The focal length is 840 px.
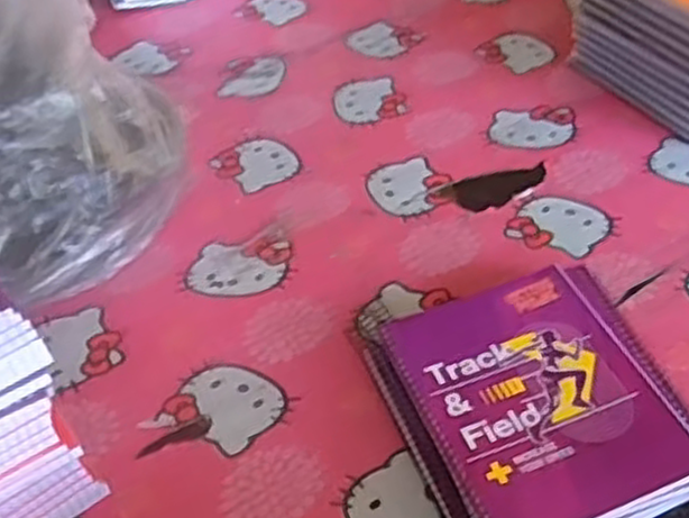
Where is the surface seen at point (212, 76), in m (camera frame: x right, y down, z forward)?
(-0.141, -0.197, 0.965)

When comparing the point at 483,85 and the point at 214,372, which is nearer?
the point at 214,372

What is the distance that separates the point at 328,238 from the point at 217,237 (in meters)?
0.098

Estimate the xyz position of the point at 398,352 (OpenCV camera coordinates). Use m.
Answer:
(0.038, 0.065, 0.579)

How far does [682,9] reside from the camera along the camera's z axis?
2.358ft

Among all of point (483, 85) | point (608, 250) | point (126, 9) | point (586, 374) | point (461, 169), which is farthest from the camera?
point (126, 9)

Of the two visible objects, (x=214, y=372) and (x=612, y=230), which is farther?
(x=612, y=230)

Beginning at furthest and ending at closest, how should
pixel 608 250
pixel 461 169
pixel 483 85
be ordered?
pixel 483 85, pixel 461 169, pixel 608 250

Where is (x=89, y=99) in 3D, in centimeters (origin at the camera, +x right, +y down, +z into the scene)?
(-19.4, -12.0, 68.7)

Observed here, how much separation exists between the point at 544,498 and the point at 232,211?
0.405 m

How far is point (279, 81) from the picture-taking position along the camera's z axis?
37.01 inches

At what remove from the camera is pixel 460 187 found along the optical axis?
2.508ft

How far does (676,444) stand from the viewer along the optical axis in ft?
1.644

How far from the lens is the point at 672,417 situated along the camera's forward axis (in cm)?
51.3

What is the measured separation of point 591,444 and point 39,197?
0.428m

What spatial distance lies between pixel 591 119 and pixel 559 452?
17.03 inches

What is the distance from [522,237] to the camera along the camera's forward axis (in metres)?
0.709

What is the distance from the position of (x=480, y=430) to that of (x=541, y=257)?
0.691ft

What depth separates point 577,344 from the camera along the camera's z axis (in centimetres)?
56.5

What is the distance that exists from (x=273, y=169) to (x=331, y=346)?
0.243 m

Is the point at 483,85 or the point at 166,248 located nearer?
the point at 166,248

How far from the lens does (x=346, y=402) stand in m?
0.593

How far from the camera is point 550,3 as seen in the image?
1.022m
